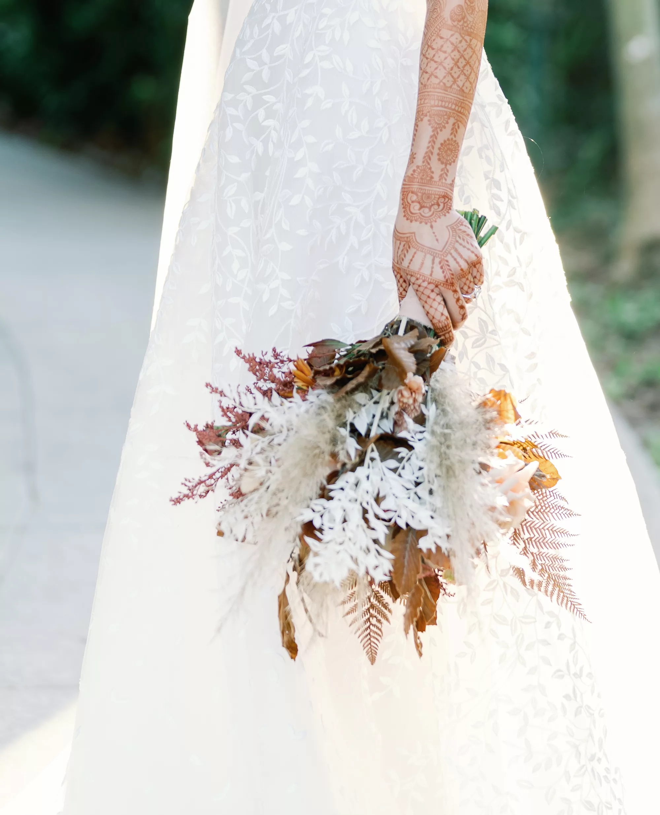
the brown dried leaf located at (286, 623) depth (cm) ... 119.1
camera range to the pink dried astilbe located at (235, 421) (cm) ... 116.8
the dried fern frond located at (545, 550) camera distance (cm) ... 117.5
spatial distance the surface at (249, 337) to the brown dried leaf located at (286, 623) (cm) ... 28.2
distant one of the surface at (249, 337), the surface at (381, 422) ... surface at (249, 337)
camera depth of the bridal bouquet located at (381, 478) (cm) ... 111.4
camera-to-surface at (438, 442) distance (cm) ... 112.3
